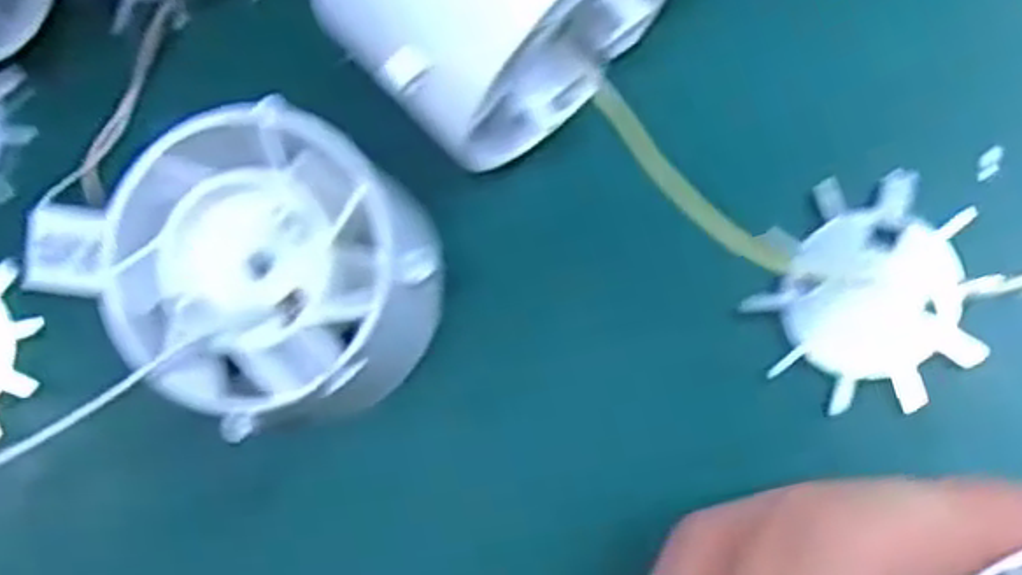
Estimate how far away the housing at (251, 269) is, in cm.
19.2
